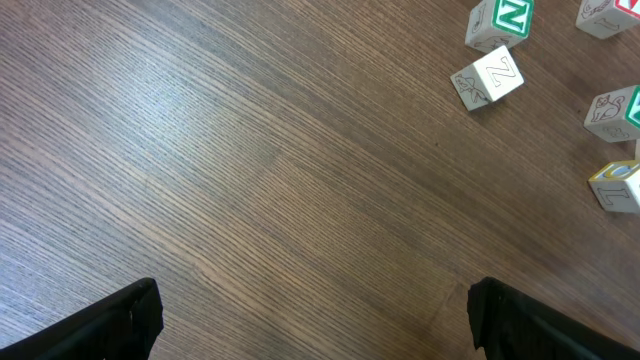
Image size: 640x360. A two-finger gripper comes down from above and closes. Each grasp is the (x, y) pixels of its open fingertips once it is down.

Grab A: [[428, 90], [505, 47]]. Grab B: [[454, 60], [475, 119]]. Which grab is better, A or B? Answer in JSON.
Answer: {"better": "B", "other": "blocked"}

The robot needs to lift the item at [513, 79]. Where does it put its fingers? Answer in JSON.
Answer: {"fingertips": [[466, 52], [487, 117]]}

